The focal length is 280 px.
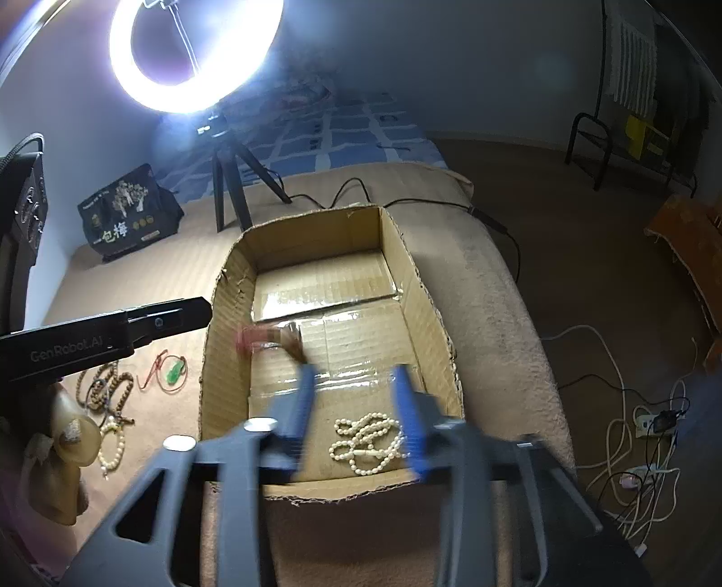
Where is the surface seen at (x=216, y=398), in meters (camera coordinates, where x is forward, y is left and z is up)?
(0.186, 0.108, -0.076)

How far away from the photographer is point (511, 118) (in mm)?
1214

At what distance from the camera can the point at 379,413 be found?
20.4 centimetres

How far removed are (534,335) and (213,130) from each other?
0.453m

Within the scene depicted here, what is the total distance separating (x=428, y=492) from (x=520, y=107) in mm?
1870

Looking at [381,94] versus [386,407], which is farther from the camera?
[381,94]

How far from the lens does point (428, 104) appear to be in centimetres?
123.1

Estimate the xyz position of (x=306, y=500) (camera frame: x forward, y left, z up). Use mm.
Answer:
(122, 27, -110)

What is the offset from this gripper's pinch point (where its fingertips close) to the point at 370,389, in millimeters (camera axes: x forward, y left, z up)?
(93, -12, -37)

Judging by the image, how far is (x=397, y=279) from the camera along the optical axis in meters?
0.277

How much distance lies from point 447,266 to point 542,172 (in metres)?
1.349

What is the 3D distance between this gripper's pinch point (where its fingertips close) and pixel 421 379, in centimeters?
11.0

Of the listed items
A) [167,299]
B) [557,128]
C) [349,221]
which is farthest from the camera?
[557,128]

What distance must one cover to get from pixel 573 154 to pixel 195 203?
203.0 cm

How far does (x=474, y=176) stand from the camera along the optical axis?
1.089 m

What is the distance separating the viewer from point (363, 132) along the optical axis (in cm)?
68.3

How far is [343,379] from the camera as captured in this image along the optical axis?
231 mm

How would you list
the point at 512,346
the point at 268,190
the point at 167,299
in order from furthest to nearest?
the point at 268,190 → the point at 167,299 → the point at 512,346

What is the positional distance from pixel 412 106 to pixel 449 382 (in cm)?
158.2

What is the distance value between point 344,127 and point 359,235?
2.020 feet

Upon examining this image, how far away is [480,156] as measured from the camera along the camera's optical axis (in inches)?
48.41

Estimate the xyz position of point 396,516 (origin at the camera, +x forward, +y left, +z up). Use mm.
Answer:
(160, -31, -161)

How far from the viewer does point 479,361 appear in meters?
0.235

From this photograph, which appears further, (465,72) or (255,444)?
(465,72)

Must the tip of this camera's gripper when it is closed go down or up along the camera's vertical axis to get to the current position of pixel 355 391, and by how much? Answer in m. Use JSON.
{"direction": "down", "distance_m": 0.039}

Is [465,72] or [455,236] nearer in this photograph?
[455,236]

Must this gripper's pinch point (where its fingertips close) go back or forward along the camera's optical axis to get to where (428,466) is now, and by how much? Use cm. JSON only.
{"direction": "back", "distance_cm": 6.4}
